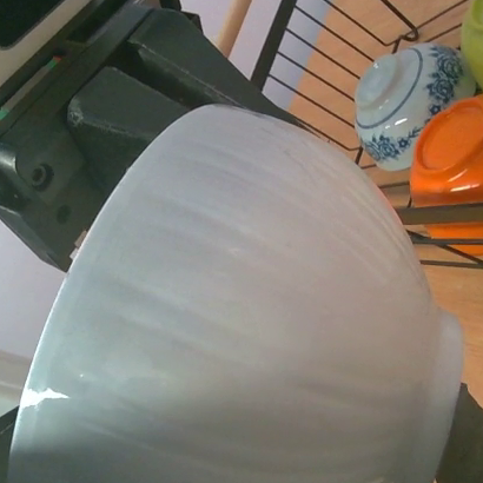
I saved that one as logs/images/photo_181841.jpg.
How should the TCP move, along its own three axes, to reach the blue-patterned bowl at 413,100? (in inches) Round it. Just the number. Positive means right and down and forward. +5, -1, +12
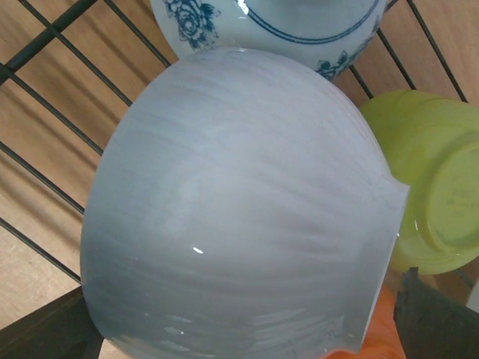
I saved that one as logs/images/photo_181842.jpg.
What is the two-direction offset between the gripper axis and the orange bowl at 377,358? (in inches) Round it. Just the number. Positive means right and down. +2, +2
